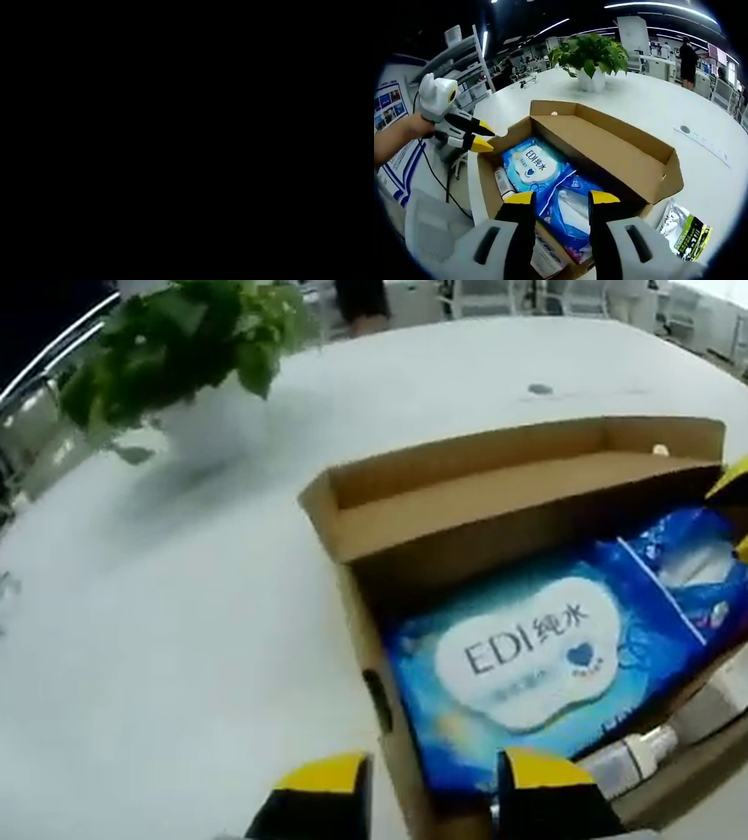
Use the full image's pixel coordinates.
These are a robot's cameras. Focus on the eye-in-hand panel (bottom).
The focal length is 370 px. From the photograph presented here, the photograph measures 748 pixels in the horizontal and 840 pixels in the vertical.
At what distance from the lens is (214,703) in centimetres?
24.6

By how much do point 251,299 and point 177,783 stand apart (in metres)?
0.509

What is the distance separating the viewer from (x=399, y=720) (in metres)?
0.151

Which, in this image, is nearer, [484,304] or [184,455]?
[184,455]

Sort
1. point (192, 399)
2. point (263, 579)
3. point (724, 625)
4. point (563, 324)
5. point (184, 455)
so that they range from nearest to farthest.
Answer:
point (724, 625)
point (263, 579)
point (192, 399)
point (184, 455)
point (563, 324)

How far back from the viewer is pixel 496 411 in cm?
44.3

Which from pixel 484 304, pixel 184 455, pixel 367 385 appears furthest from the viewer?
pixel 484 304

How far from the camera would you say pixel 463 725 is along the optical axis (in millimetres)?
170

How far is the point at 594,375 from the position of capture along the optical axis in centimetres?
50.8

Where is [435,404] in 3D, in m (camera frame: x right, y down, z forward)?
(0.079, -0.219, 0.483)

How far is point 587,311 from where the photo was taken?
7.213 feet

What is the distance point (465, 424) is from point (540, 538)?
0.924ft

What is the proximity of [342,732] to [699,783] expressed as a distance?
23.1 cm

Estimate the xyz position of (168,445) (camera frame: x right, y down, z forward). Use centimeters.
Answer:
(-30.0, -16.7, 45.8)

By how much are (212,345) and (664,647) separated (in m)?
0.498

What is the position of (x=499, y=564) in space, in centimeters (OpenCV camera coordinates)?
(7.3, 0.2, 20.6)

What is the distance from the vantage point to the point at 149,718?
0.814 feet

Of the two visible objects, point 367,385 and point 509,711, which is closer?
point 509,711

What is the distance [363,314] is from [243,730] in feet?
9.208

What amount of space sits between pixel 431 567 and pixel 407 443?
26.6 centimetres

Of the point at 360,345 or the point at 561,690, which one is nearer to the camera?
the point at 561,690

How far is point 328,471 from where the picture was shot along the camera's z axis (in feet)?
1.037

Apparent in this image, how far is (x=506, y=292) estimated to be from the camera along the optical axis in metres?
2.076
